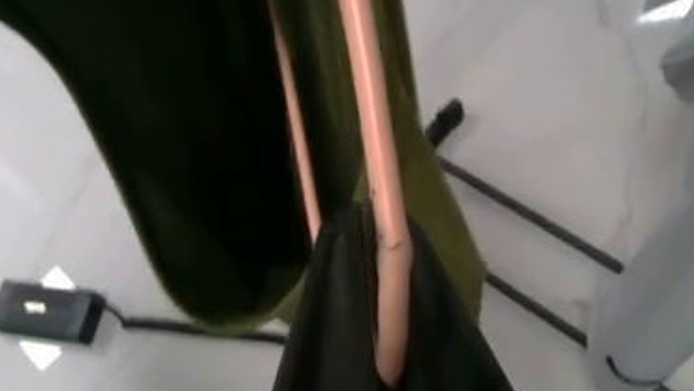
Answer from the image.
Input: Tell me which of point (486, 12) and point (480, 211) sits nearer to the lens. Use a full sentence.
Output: In the depth comparison of point (486, 12) and point (480, 211), the closer one is point (480, 211).
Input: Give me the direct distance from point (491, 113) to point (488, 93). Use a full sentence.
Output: The real-world distance between point (491, 113) and point (488, 93) is approximately 0.05 m.
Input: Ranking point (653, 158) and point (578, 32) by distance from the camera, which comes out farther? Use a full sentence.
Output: Between point (578, 32) and point (653, 158), the one that lies farther from the camera is point (578, 32).
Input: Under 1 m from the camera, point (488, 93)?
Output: no
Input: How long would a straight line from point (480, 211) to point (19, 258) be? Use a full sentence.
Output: A straight line from point (480, 211) to point (19, 258) would be 0.93 m long.
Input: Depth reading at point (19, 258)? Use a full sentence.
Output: The distance from the camera to point (19, 258) is 1.21 m.
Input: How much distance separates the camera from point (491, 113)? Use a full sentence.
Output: Point (491, 113) appears at a camera distance of 1.24 m.
